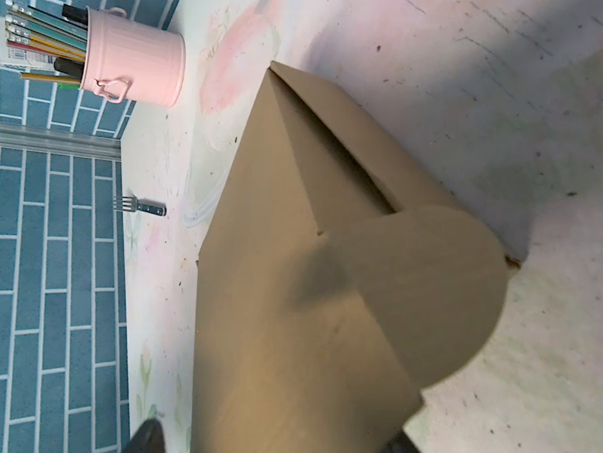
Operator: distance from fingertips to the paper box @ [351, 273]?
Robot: about 4.3 cm
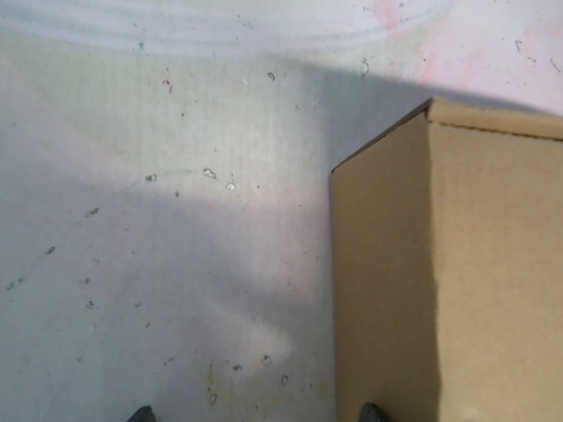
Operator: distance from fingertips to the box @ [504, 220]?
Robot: about 9.3 cm
